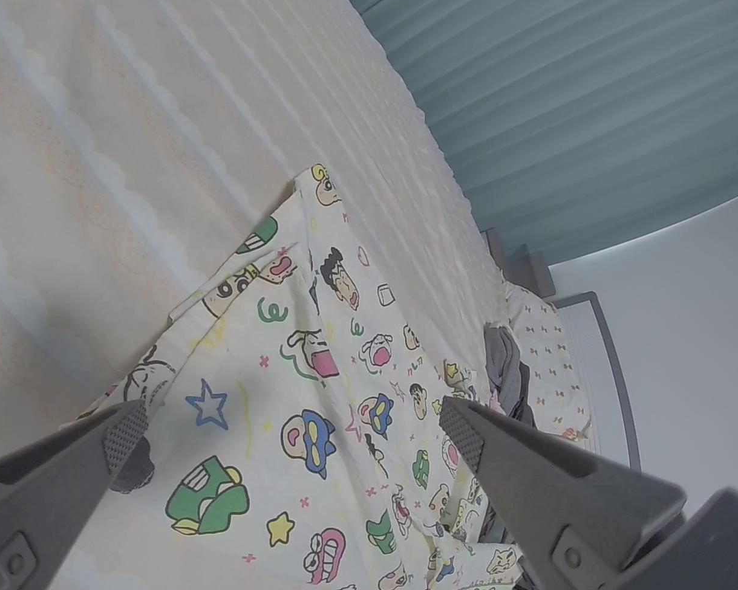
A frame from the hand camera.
Operator: i need the depth for the surface at (395, 356)
(Unit: cm) A rough figure will do. Use a full sentence.
Robot: The range from the camera to the surface at (395, 356) is 36 centimeters.
Operator: Find out if the surface at (462, 476) is farther than 30 centimeters from the camera
Robot: Yes.
Operator: Depth of the surface at (424, 28) from the viewer in cm? A rough figure will do. Use a full sentence.
Robot: From the lens, the surface at (424, 28) is about 101 centimeters away.
Operator: The surface at (385, 188) is it farther from camera than the surface at (203, 486)?
Robot: Yes.
Operator: If you measured from the camera, would the surface at (495, 381) or the surface at (404, 38) be closer? Use a full sentence.
Robot: Between the surface at (495, 381) and the surface at (404, 38), the lens is nearest to the surface at (495, 381).
Operator: I'm wondering how far the surface at (395, 356) is from the surface at (203, 486). (Unit: cm) A rough figure will do. Use a full sentence.
Robot: Between the surface at (203, 486) and the surface at (395, 356), the distance is 26 centimeters.
